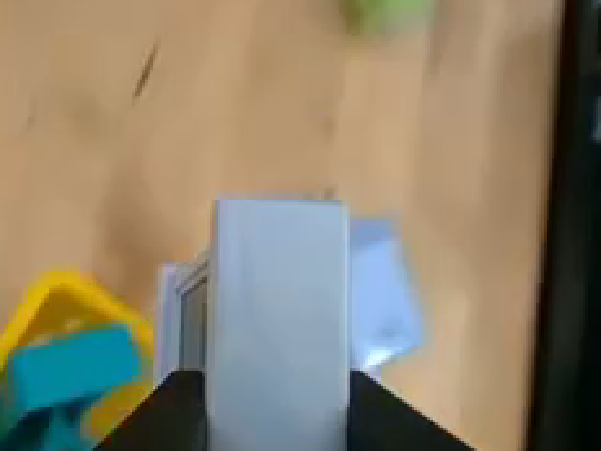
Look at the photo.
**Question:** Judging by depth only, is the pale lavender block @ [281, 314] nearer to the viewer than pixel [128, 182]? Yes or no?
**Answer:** yes

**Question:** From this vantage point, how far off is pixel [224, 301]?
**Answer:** 9.5 cm

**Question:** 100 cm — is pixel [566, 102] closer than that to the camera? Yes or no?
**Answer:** yes

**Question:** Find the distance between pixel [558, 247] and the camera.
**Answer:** 46.5 cm

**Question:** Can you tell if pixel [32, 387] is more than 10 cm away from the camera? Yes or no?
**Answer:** yes

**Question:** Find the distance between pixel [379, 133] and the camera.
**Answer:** 40.2 cm

